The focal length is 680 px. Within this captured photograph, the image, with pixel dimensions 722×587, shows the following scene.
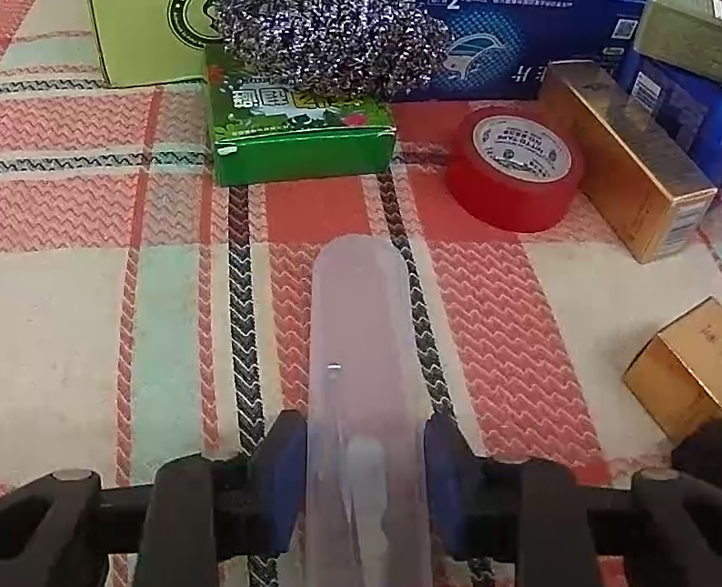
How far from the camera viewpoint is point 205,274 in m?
0.20

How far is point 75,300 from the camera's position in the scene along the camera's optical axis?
188 mm

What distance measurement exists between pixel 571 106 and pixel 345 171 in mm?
88

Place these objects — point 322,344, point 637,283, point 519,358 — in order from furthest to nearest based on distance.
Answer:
point 637,283 → point 519,358 → point 322,344

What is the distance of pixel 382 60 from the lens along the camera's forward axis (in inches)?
8.22

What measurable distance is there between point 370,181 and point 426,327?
62 millimetres

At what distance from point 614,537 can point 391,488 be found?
0.189 ft

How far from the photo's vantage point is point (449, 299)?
201 mm

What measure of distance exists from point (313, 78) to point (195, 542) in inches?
6.57

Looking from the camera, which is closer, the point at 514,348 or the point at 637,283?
the point at 514,348

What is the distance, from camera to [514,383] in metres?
0.19

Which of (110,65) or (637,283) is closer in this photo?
(637,283)

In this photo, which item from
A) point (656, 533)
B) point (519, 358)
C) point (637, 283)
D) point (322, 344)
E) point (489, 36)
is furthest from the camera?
point (489, 36)

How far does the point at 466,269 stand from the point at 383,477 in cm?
8.6

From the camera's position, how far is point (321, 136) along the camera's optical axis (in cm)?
21.7

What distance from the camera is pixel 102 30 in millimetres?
228

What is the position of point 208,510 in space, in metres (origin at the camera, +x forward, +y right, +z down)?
(0.087, -0.021, 0.029)

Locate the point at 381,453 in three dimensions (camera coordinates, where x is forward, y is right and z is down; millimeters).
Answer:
(147, 4, 35)

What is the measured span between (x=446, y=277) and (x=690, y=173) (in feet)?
0.31

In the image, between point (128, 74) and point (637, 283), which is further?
point (128, 74)

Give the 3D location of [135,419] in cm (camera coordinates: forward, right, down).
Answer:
(16.7, -5.8, 3.3)

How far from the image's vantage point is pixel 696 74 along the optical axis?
21.3cm

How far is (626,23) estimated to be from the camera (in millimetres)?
245
